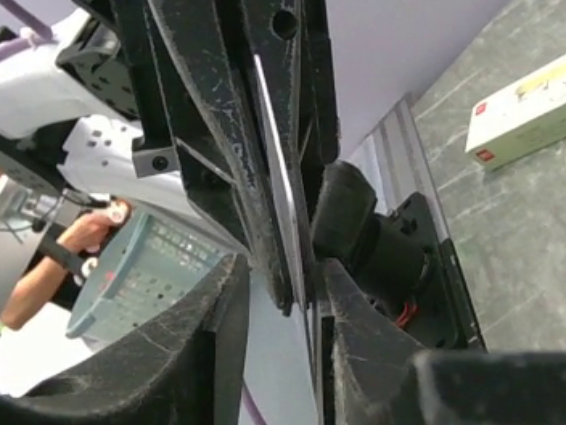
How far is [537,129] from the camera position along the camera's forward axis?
1.593 ft

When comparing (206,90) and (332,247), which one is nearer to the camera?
(206,90)

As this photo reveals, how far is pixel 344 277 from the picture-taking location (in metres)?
0.125

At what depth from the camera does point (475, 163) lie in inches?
22.79

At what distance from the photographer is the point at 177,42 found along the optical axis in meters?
0.186

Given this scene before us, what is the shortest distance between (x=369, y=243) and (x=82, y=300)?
642 mm

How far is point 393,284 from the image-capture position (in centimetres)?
52.3

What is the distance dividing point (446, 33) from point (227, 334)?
663mm

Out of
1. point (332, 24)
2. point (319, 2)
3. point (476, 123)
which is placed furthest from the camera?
point (332, 24)

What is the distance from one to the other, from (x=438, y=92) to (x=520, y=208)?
0.257 m

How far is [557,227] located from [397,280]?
0.135m

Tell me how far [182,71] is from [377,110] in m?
0.620

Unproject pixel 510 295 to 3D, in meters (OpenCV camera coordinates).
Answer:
(0.165, 0.060, 0.455)

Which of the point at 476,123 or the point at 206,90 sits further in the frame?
the point at 476,123

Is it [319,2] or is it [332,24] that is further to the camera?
[332,24]

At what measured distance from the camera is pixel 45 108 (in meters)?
0.521

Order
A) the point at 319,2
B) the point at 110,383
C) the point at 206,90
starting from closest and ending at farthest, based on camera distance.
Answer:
the point at 110,383 → the point at 206,90 → the point at 319,2

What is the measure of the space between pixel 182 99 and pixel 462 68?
549 millimetres

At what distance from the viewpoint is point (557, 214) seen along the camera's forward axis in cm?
45.3

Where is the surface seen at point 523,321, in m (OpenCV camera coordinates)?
(0.166, 0.075, 0.433)

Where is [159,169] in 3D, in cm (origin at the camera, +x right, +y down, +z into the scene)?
(-4.5, -1.6, 23.6)

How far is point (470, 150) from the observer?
53.1 centimetres

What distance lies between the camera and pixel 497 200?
0.522 m
